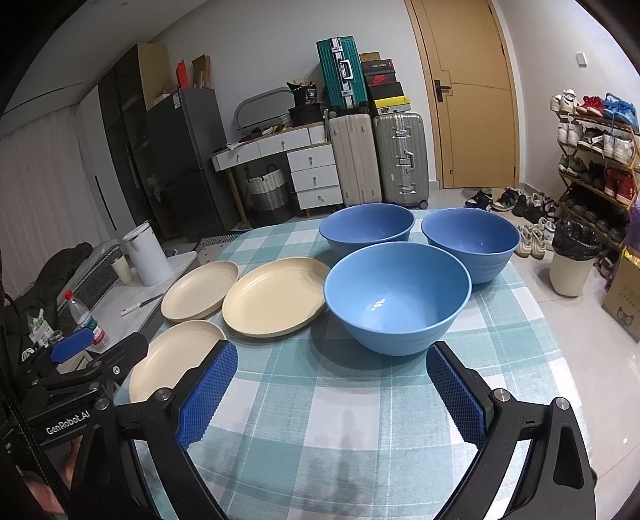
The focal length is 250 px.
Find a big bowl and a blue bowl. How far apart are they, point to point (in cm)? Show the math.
Big bowl: pixel (354, 228), depth ≈ 48.0 cm
Blue bowl: pixel (479, 237), depth ≈ 39.3 cm
Gap across the image ≈ 22.9 cm
Depth gap = 48.0 - 39.3 = 8.7 cm
Total distance = sqrt(gap across the image^2 + depth gap^2) = sqrt(22.9^2 + 8.7^2) = 24.5 cm
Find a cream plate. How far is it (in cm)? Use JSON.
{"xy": [274, 300], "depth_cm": 41.1}
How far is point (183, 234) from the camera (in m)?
2.145
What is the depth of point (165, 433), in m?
0.049
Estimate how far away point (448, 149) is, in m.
1.809
